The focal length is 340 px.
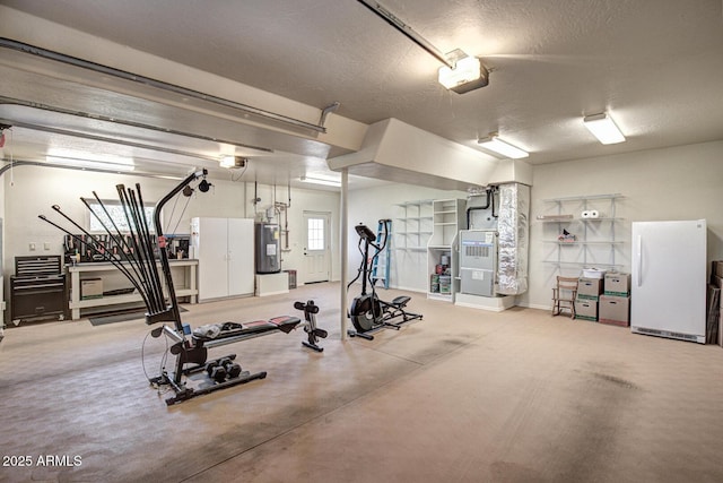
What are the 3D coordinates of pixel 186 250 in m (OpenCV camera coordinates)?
(-3.70, 0.19, 7.18)

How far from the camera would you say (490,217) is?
7047 millimetres

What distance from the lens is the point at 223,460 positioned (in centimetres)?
216

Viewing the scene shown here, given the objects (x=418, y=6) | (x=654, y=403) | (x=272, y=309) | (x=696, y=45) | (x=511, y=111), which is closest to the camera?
(x=418, y=6)

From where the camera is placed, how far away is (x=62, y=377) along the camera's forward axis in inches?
134

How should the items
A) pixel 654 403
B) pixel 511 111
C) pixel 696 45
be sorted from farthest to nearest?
pixel 511 111 → pixel 654 403 → pixel 696 45

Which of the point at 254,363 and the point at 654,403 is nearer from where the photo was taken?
the point at 654,403

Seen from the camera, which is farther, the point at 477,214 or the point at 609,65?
the point at 477,214

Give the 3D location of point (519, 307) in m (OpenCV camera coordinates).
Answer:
(3.11, 1.29, 6.68)

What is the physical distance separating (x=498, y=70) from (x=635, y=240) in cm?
385

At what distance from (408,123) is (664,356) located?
4.13m

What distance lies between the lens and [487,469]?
6.81 feet

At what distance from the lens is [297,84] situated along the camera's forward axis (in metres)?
2.99

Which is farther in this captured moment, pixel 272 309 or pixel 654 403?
pixel 272 309

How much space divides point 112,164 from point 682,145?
9320 millimetres

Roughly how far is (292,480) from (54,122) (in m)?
4.31

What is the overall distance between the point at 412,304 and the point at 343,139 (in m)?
4.07

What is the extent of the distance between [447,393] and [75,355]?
4253mm

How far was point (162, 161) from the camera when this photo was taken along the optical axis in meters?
5.75

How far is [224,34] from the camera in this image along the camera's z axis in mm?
2221

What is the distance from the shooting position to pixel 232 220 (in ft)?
24.3

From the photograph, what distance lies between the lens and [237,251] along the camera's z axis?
7512 mm

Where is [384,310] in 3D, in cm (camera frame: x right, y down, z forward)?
(37, 111, 546)
